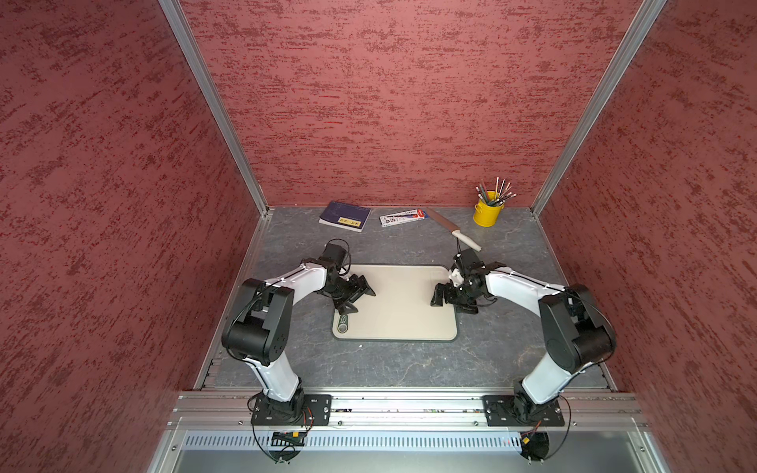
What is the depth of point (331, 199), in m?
1.242
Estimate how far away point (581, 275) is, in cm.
99.5
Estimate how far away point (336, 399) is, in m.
0.785
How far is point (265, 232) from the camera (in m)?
1.162
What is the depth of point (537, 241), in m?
1.137
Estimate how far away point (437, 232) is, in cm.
115.8
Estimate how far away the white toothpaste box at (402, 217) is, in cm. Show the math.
Real size ≈ 20.5 cm
Endpoints: (379, 222), (426, 212)
Size in pixels = √((426 − 379)² + (222 − 212)²) = 48 px
Focal length ≈ 290 px
Distance = focal length × real size ÷ size in pixels = 290 × 20.5 ÷ 48 = 123.9 cm
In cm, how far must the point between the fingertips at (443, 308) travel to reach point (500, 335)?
19.1
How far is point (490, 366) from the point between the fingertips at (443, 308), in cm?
20.9
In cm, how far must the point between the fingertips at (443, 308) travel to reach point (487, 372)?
21.5
